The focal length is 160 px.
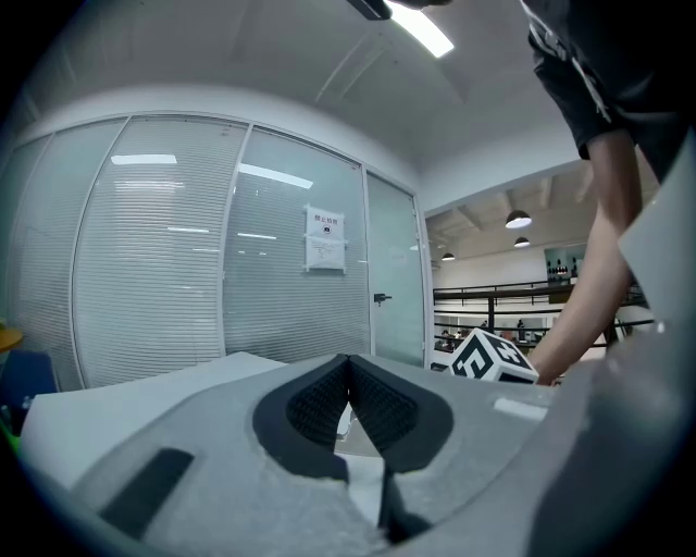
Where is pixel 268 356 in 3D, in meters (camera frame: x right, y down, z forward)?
(-0.511, 0.505, 0.916)

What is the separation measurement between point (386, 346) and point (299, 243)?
1.267 meters

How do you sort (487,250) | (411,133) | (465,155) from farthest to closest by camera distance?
(487,250) > (411,133) > (465,155)

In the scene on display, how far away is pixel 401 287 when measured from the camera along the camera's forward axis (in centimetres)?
175.8

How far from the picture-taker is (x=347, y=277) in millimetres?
1324

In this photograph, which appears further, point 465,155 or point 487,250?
point 487,250

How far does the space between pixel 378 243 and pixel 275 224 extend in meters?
0.975

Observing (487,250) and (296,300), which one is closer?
(296,300)

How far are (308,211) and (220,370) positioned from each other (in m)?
1.107

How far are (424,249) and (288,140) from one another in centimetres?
196.2

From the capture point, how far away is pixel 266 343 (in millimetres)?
926

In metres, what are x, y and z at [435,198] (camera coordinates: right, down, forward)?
(1.211, -1.093, 2.032)

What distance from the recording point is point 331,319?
120.5 cm

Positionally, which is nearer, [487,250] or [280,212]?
[280,212]

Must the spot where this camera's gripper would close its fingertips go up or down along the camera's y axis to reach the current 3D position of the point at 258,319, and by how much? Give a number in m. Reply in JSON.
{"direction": "down", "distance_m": 0.211}

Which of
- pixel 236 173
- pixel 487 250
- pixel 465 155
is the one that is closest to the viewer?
pixel 236 173

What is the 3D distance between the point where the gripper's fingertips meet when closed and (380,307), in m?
1.468

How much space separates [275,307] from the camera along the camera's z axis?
985 millimetres

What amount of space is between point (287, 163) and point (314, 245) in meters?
0.696

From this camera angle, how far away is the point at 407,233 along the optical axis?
192.1 centimetres

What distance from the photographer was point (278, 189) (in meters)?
1.050

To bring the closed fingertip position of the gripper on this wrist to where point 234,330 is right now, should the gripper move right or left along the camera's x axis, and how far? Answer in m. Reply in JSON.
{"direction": "left", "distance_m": 0.680}

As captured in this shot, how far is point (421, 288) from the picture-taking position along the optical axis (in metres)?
2.004

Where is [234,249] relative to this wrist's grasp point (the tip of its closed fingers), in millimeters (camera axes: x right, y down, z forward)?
(-697, -213, 756)

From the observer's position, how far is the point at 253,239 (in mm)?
940

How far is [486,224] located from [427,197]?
2042 millimetres

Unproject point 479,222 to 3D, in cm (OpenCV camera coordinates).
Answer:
(270.0, -112.1, 281.7)
